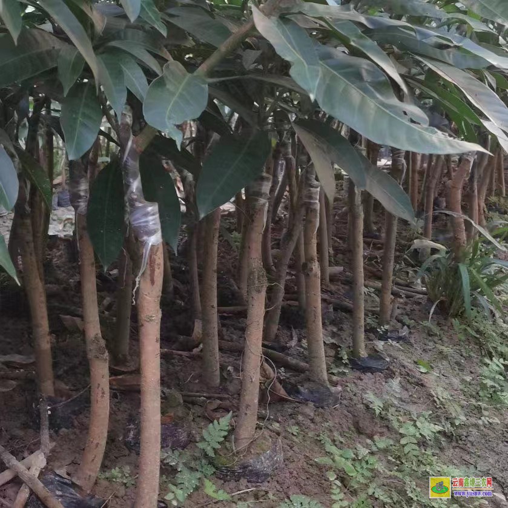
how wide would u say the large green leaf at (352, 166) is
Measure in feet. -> approx. 0.2 ft
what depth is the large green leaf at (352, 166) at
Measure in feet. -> approx. 3.7 ft
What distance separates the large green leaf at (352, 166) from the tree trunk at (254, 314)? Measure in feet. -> approx. 1.1 ft
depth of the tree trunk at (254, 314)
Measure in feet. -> approx. 4.4 ft
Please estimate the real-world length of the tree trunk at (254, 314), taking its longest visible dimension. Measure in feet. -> approx. 1.5 ft
